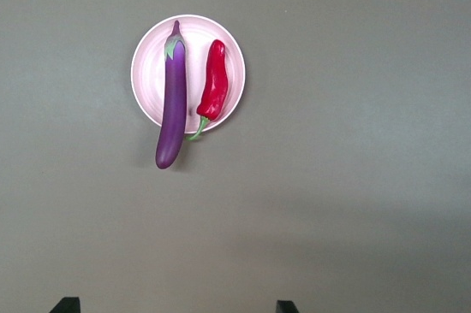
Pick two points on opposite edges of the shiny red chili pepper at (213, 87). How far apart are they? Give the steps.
Actual size ≈ 14.1 cm
Edge pixels: (204, 128), (224, 45)
Size in pixels = √((224 - 204)² + (128 - 45)²) = 85 px
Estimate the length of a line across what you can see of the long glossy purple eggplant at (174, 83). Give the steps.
Actual size ≈ 23.5 cm
Edge pixels: (168, 166), (179, 29)
Size in pixels = √((179 - 168)² + (166 - 29)²) = 137 px
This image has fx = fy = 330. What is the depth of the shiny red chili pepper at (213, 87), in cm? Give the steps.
Depth = focal length × actual size / size in pixels = 330 × 14.1 / 85 = 54.7 cm
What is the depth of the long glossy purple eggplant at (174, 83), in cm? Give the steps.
Depth = focal length × actual size / size in pixels = 330 × 23.5 / 137 = 56.6 cm
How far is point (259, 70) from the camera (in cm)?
59.2
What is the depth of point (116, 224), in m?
0.652
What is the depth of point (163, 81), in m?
0.597
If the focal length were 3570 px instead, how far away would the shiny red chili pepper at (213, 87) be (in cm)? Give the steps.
Depth = focal length × actual size / size in pixels = 3570 × 14.1 / 85 = 592.2 cm
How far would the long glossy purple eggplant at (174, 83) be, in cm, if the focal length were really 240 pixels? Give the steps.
Depth = focal length × actual size / size in pixels = 240 × 23.5 / 137 = 41.2 cm
